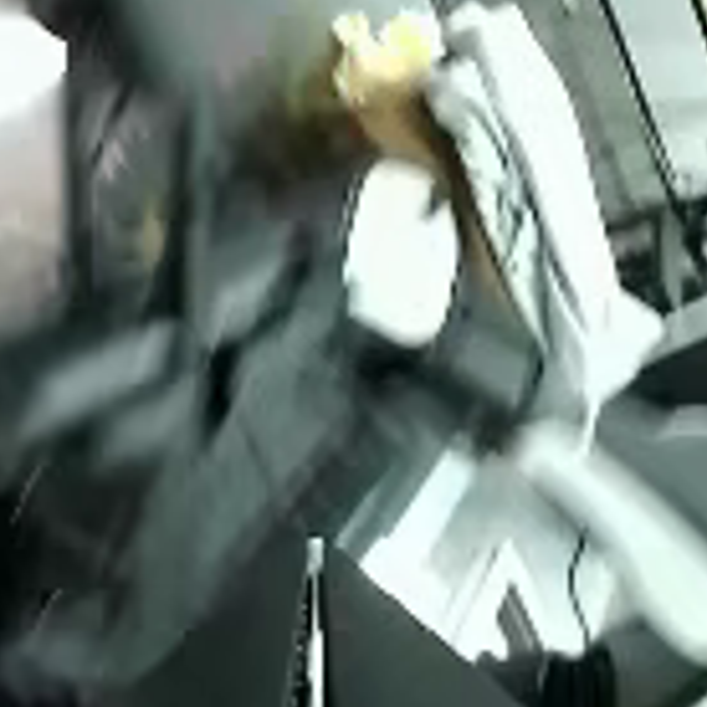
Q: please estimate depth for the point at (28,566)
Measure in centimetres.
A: It's about 58.5 centimetres away.
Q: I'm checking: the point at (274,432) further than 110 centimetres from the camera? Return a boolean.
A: False
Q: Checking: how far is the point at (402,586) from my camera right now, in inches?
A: Approximately 34.3 inches.
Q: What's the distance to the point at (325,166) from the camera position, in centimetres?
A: Roughly 93.4 centimetres from the viewpoint.
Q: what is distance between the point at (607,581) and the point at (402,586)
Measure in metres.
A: That's roughly 0.413 metres.
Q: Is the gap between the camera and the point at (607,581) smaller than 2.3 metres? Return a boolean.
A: True
